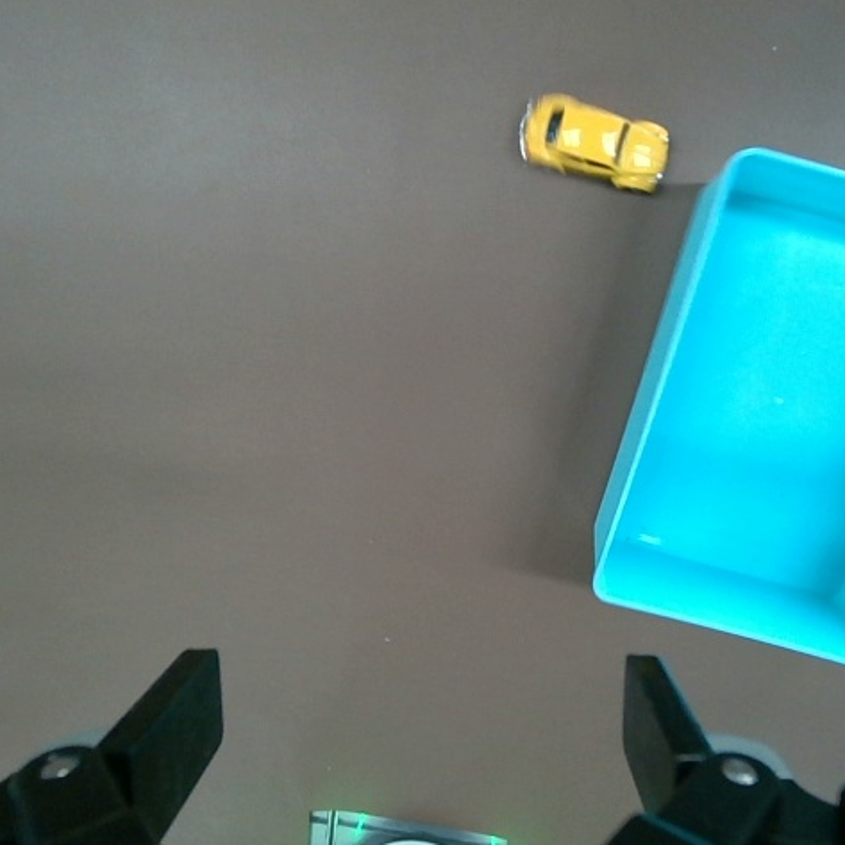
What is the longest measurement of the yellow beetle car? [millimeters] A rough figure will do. 112
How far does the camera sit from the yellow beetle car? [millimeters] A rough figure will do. 503
